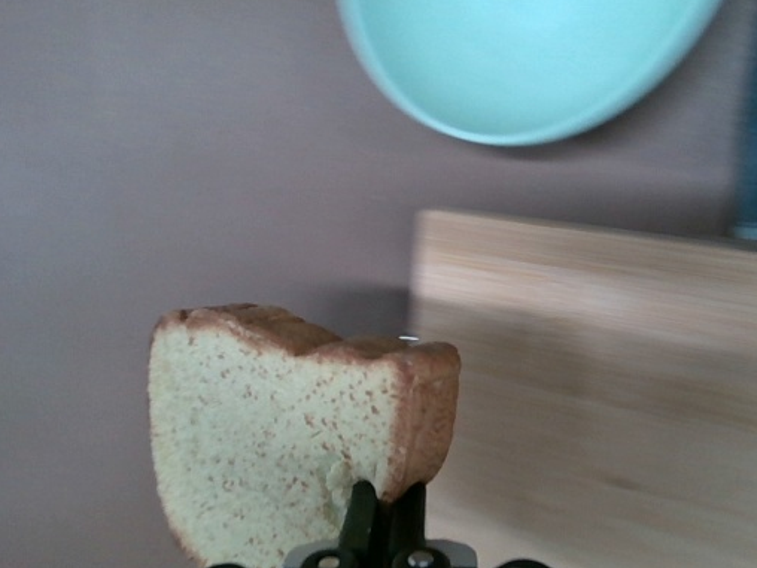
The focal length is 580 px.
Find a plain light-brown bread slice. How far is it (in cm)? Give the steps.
Location: (277, 412)
Endpoints: (283, 557), (309, 323)
Size in the image = √((309 − 283)² + (557 − 323)²) = 235 px
Physical size ≈ 7.3 cm
Depth = focal length × physical size ÷ size in the image = 580 × 7.3 ÷ 235 = 18.0 cm
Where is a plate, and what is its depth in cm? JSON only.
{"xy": [499, 42], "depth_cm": 23.6}
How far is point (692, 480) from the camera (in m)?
0.237
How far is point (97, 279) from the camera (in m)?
0.417
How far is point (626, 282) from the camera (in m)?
0.235
